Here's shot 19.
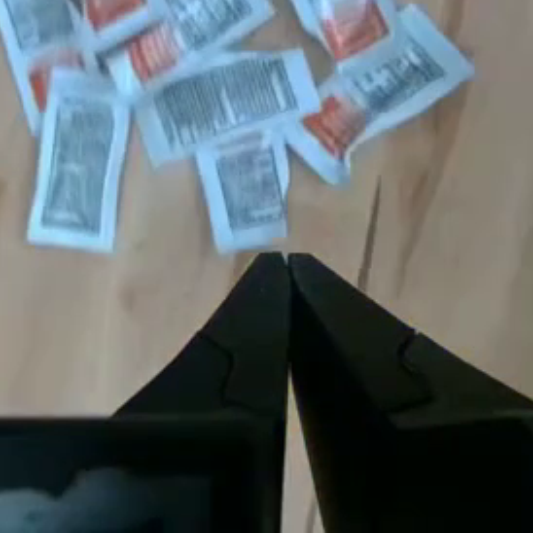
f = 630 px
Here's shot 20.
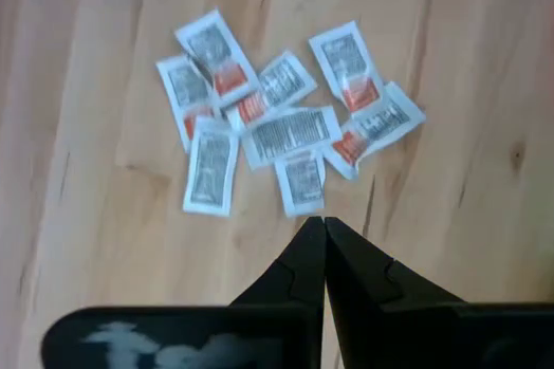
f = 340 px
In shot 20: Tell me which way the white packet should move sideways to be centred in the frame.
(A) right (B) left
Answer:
(B) left
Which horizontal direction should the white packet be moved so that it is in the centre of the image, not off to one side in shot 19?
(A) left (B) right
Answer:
(A) left
